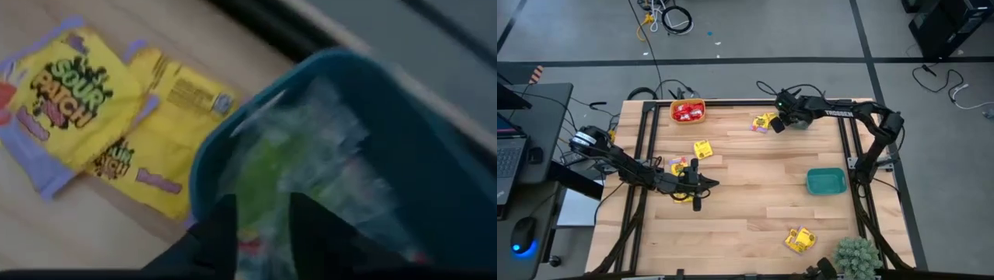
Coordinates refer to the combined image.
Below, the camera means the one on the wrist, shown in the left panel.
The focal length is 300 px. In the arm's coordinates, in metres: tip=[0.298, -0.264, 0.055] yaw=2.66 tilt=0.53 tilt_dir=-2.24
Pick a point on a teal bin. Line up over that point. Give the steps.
Teal bin: at (446, 152)
Going straight down, the gripper lands at: (243, 204)
Gap right in the image ≈ 0.087 m
Gap up in the image ≈ 0.023 m
Image right, in the arm's axes = (cos(yaw), sin(yaw)) = (cos(2.66), sin(2.66)) = (-0.886, 0.463)
Image up, in the arm's axes = (-sin(yaw), cos(yaw)) = (-0.463, -0.886)
Move = gap right · image right + gap up · image up = 0.087 · (-0.886, 0.463) + 0.023 · (-0.463, -0.886) = (-0.088, 0.020) m
Target = tip + move = (0.298, -0.264) + (-0.088, 0.020) = (0.210, -0.244) m
Length of the move = √((-0.088)² + 0.020²) = 0.090 m
Lined up before moving (within 0.02 m)? 0.090 ≥ 0.02, so no
